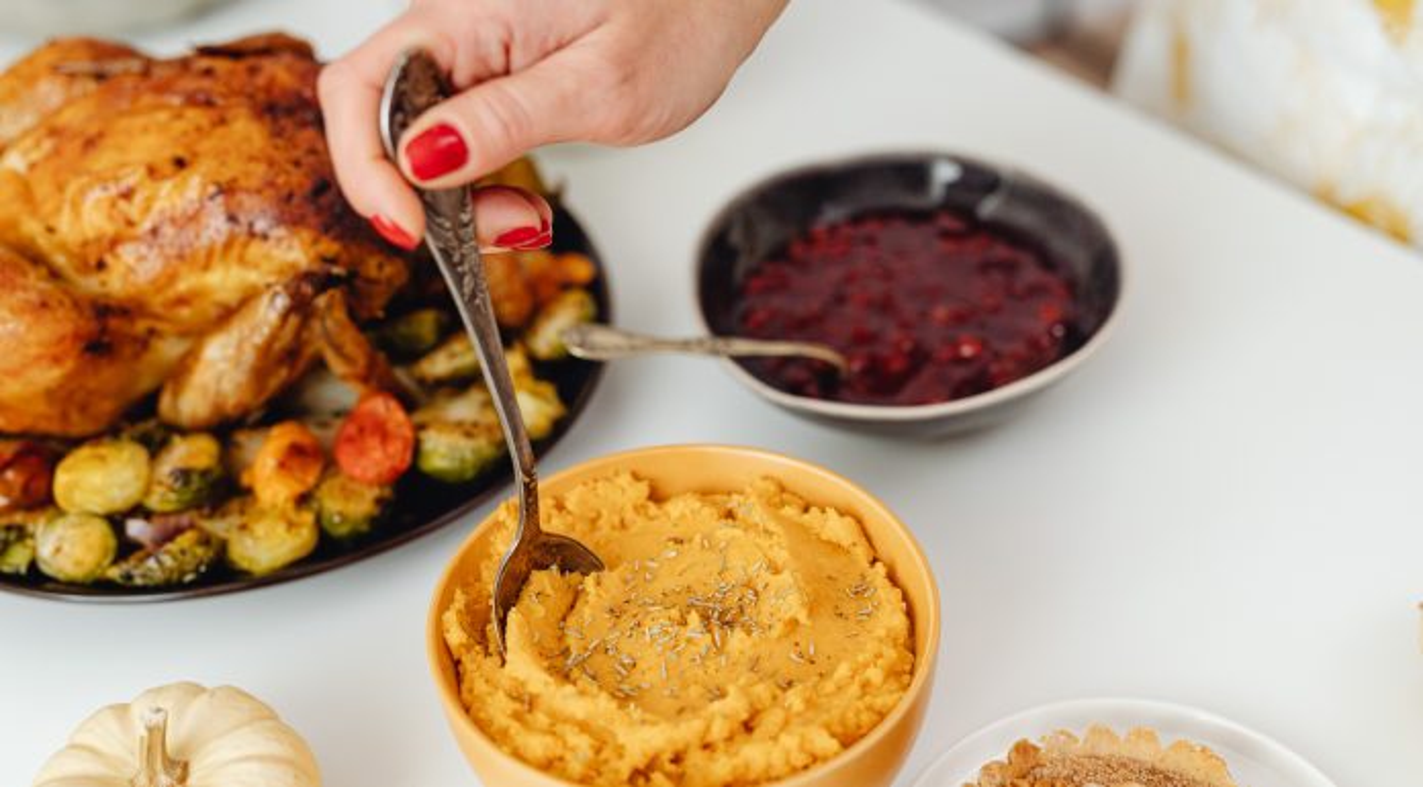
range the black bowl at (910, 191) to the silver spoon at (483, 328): 26 centimeters
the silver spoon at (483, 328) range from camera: 60 centimeters
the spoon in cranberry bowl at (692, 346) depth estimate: 72 centimeters
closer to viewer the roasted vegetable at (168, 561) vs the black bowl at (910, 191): the roasted vegetable
